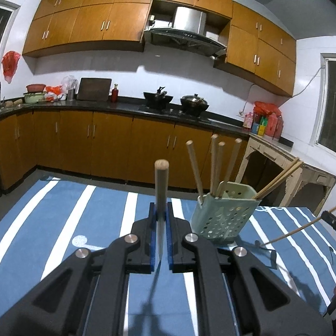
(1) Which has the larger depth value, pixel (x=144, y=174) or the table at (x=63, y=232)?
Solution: pixel (x=144, y=174)
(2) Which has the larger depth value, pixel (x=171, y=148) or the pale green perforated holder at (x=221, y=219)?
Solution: pixel (x=171, y=148)
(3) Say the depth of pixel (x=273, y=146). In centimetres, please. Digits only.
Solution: 107.7
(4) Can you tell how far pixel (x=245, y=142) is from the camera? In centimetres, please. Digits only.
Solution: 150.3
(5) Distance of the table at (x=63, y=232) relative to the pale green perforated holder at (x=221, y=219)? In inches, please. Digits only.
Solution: 13.3
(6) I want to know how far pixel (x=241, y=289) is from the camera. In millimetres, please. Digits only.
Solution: 45
